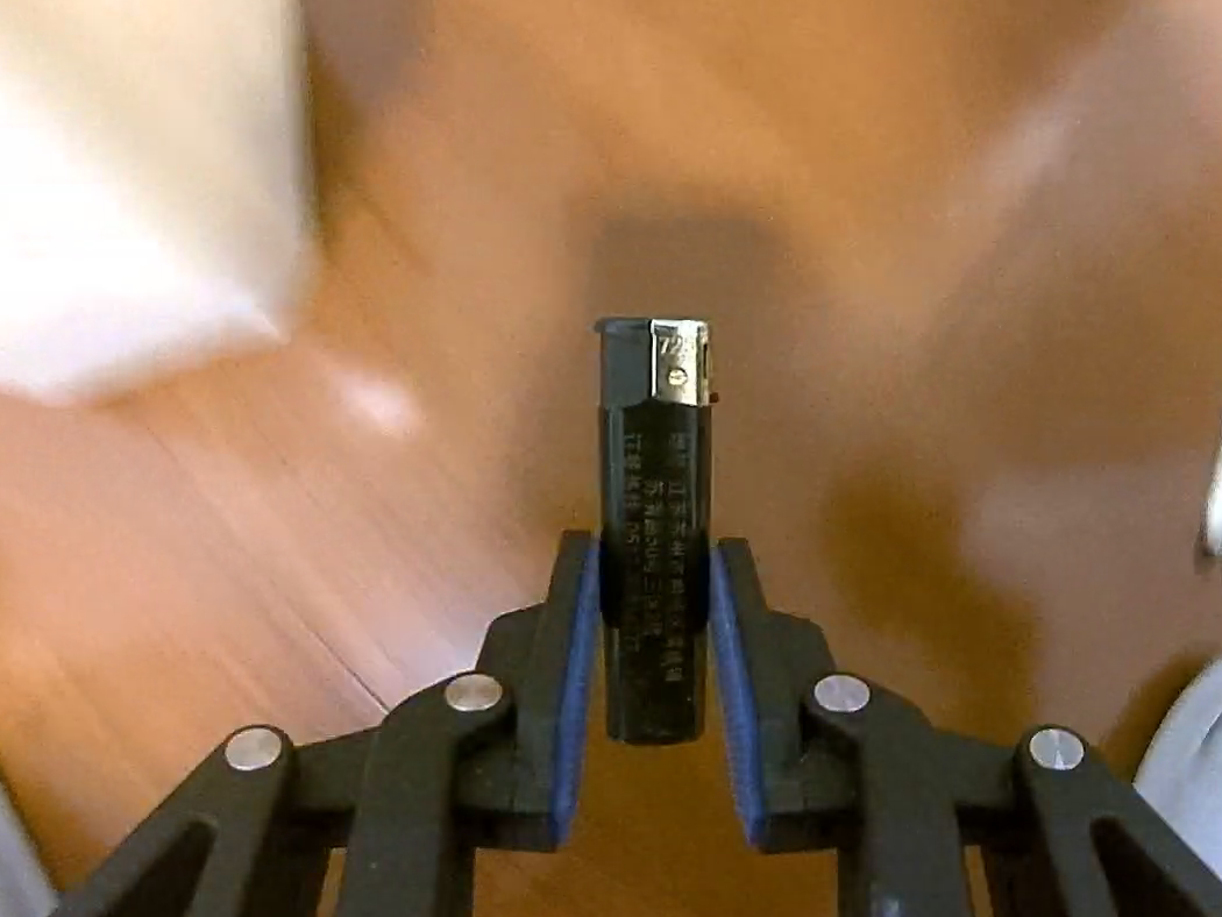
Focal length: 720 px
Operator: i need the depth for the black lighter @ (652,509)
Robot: Approx. 12.0 centimeters.
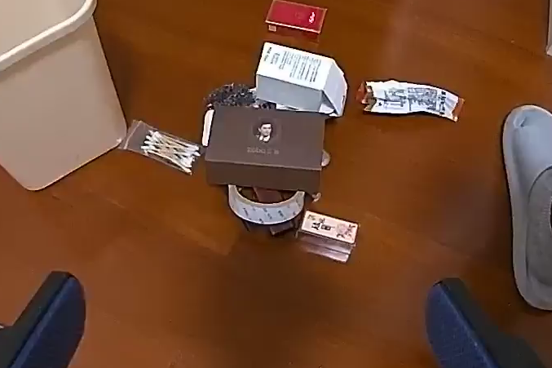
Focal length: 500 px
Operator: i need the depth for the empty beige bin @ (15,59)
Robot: Approx. 45.0 centimeters.
